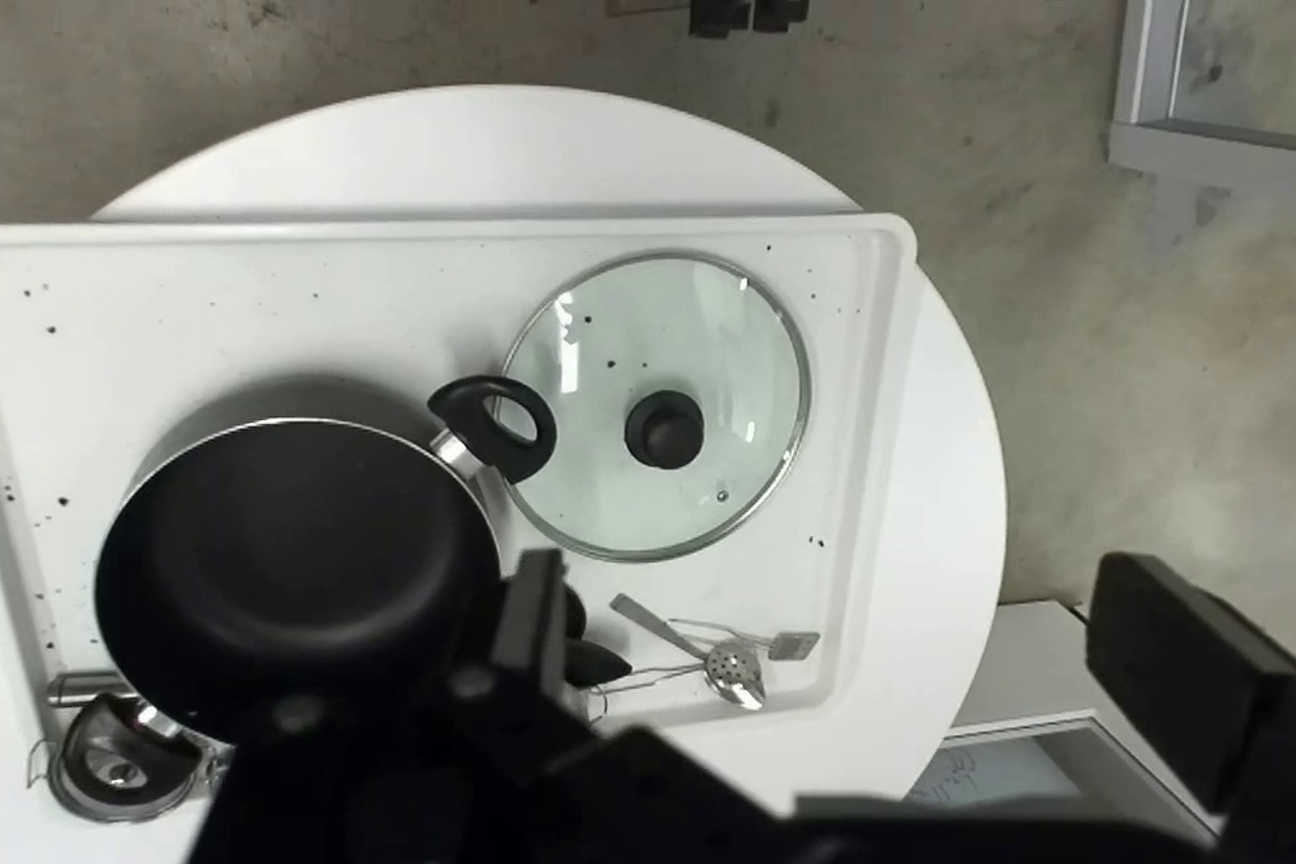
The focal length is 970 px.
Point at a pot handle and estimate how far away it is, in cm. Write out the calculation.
Position in the image: (514, 452)
Endpoints: (461, 380), (544, 463)
Size in pixels = √((544 - 461)² + (463 - 380)²) = 117 px
Physical size ≈ 7.2 cm
Distance = focal length × physical size / size in pixels = 970 × 7.2 / 117 = 59.7 cm
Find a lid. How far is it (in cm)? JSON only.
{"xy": [660, 351], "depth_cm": 71.8}
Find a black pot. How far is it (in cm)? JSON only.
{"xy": [298, 564], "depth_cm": 71.3}
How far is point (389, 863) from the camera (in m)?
0.113
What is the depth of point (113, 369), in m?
0.630
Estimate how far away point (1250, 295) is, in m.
1.709
